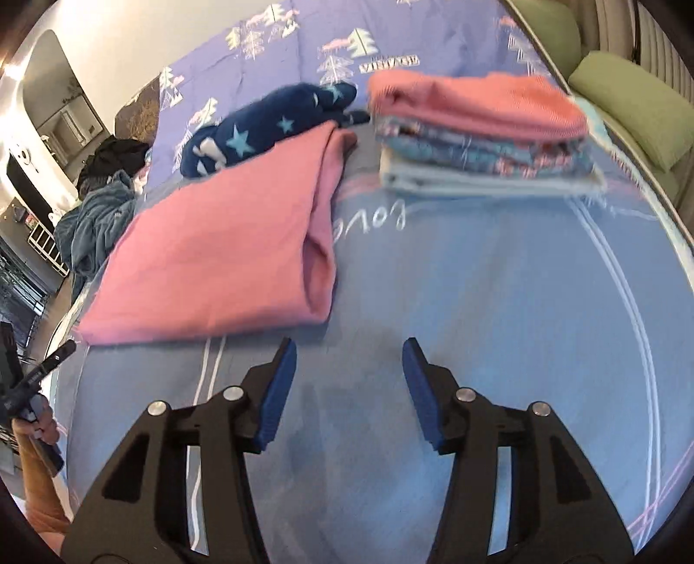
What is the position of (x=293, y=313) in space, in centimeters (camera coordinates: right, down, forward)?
(-3.3, 2.4, 15.7)

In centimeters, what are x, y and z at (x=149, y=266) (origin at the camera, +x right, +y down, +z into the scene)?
(-24.0, -1.0, 25.8)

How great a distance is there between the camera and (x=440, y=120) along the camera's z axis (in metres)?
0.154

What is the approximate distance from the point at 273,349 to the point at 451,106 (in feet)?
0.658

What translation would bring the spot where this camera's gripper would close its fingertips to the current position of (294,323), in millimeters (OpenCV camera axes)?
(-33, -7, 27)

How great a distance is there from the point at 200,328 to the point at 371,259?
13.5 cm

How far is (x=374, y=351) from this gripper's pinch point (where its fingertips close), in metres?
0.015

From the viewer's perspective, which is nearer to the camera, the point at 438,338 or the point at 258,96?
the point at 438,338

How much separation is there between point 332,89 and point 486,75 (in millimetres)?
473

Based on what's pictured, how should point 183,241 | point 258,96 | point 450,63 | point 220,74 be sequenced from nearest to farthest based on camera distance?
1. point 183,241
2. point 450,63
3. point 258,96
4. point 220,74

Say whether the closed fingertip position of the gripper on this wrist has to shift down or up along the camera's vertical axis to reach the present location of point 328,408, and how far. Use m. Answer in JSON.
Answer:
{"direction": "down", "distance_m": 0.032}

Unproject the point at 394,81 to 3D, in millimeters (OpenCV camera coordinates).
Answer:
(32, -135, 149)

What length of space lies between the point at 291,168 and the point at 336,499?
11.32 inches

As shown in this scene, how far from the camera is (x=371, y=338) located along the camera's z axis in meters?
0.141

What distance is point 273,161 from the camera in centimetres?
29.6

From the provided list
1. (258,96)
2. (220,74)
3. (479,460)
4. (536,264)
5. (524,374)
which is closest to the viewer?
(479,460)

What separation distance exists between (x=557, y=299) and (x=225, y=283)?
0.764 ft

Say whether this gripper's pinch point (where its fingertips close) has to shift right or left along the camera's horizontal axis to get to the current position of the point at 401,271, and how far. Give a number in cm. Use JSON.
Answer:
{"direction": "right", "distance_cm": 3.2}

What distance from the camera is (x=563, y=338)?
0.109 m

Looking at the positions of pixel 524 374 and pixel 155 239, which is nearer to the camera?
pixel 524 374

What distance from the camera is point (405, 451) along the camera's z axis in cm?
10.2

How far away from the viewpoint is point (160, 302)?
210 mm

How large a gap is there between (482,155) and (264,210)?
7.61 inches

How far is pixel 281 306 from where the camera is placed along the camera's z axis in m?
0.163

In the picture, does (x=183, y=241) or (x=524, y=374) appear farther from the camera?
(x=183, y=241)

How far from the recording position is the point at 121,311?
230mm

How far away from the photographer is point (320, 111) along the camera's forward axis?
0.321 meters
